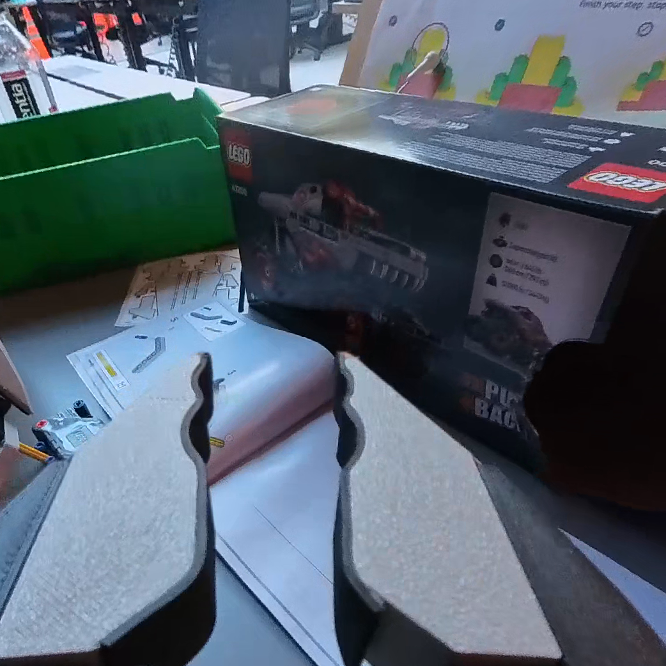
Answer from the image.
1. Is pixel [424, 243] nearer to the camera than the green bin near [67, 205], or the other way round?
pixel [424, 243]
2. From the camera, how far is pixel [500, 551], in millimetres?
76
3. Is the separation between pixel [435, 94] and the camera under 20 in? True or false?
True.
